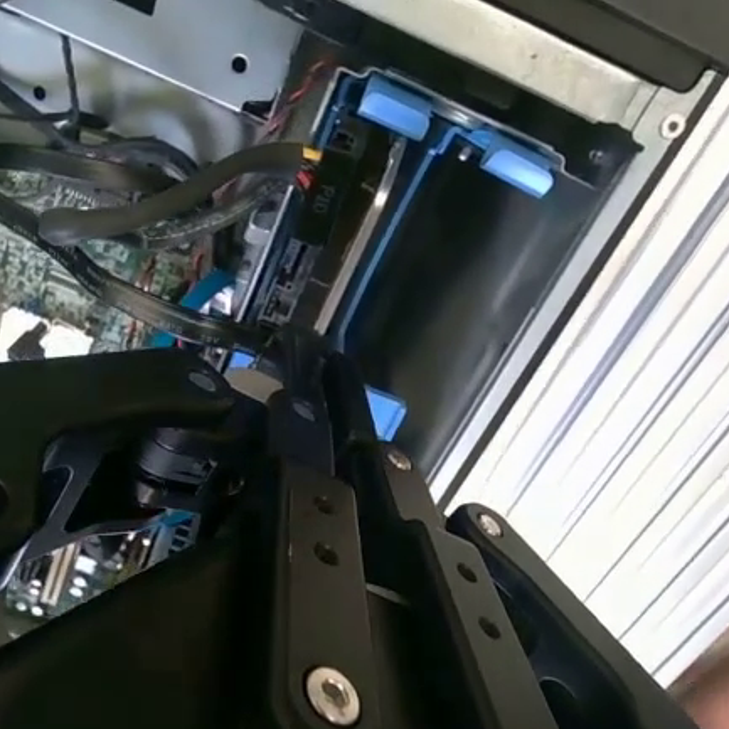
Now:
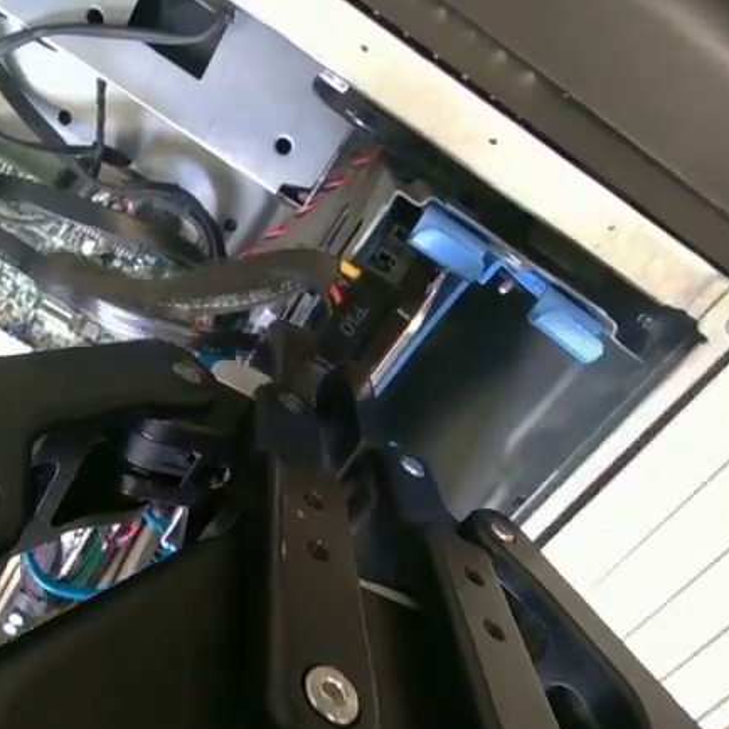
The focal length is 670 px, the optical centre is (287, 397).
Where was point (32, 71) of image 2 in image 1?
[2, 54]
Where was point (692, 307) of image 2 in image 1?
[624, 119]
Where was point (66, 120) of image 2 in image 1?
[41, 95]
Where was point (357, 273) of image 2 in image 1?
[319, 155]
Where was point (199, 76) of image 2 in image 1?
[150, 11]
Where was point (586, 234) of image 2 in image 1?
[513, 67]
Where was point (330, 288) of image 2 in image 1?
[298, 175]
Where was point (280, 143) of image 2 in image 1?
[236, 63]
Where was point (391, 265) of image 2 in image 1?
[350, 143]
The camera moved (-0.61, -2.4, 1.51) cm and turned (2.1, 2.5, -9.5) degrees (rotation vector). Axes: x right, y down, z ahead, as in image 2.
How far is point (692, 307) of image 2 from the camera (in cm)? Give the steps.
Match in image 1: (624, 119)
Lens distortion: small
Without the rotation = (624, 119) rotated by (-2.1, -2.5, 9.5) degrees = (622, 208)
Shift in y = 208 - 307 = -99 px
Pixels from centre = 208 - 397 = -189 px
Depth = (focal length * move down - pixels from centre * move ahead) / shift = (670 * (-2.4) - (-189) * 1.51) / (-99) = (-1608 - (-285.39)) / (-99) = -1322.61 / (-99) = 13.4 cm
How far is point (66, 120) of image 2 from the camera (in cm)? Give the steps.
Match in image 1: (41, 95)
Lens distortion: small
Without the rotation = (41, 95) rotated by (-2.1, -2.5, 9.5) degrees = (63, 81)
Shift in y = 81 - 120 = -39 px
Pixels from centre = 81 - 397 = -316 px
Depth = (focal length * move down - pixels from centre * move ahead) / shift = (670 * (-2.4) - (-316) * 1.51) / (-39) = (-1608 - (-477.16)) / (-39) = -1130.84 / (-39) = 29.0 cm
